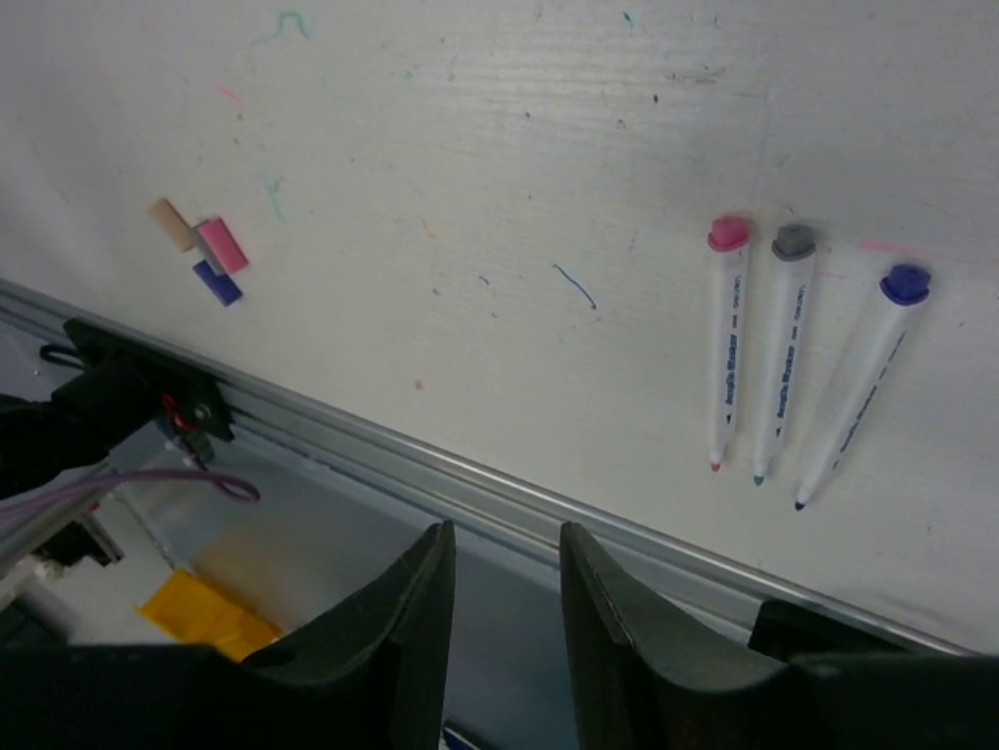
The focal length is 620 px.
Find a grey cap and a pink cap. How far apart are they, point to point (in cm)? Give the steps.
Grey cap: at (796, 238), depth ≈ 18.3 cm
Pink cap: at (729, 230), depth ≈ 19.4 cm
Offset across the image ≈ 1.7 cm
Depth offset = 19.4 - 18.3 = 1.1 cm
Straight-line distance = sqrt(offset across the image^2 + depth offset^2) = sqrt(1.7^2 + 1.1^2) = 2.0 cm
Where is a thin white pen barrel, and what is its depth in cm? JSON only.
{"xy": [789, 277], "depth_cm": 18.9}
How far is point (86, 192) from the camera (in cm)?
40.6
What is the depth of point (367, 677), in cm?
6.0
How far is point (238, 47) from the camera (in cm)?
25.9
